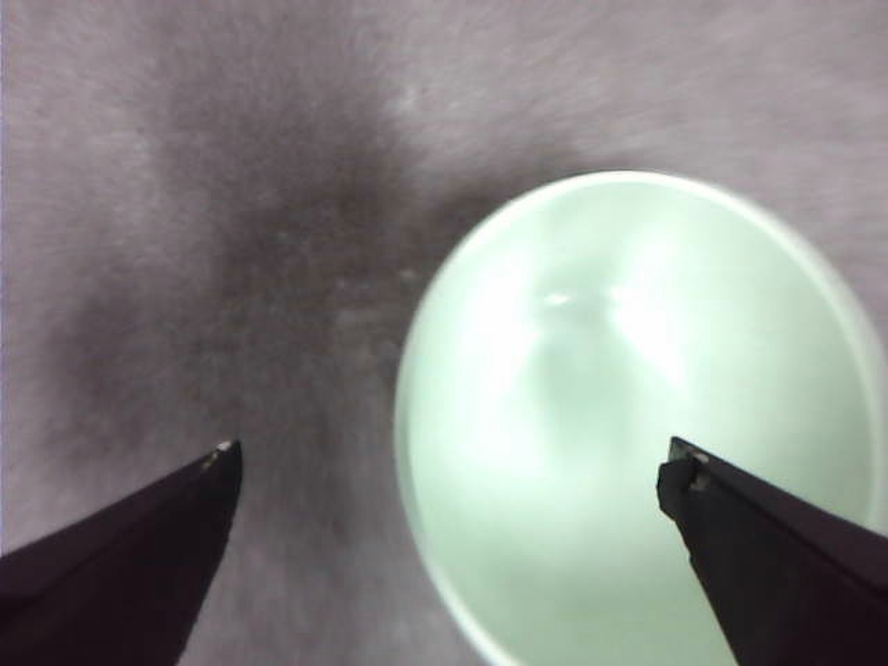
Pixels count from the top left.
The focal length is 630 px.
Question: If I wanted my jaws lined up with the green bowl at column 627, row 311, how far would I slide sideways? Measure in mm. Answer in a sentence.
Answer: Relative to the jaws, the side-to-side position of the green bowl at column 627, row 311 is 58 millimetres right.

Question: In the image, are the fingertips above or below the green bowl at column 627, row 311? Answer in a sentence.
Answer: The fingertips appear below the green bowl at column 627, row 311 in the image.

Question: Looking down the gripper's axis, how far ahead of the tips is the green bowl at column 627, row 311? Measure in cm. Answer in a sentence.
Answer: Along where the gripper points, the separation between its tips and the green bowl at column 627, row 311 is 8.6 centimetres.

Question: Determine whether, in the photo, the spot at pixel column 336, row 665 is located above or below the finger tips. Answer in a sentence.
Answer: In the photo, the spot at pixel column 336, row 665 is below the finger tips.

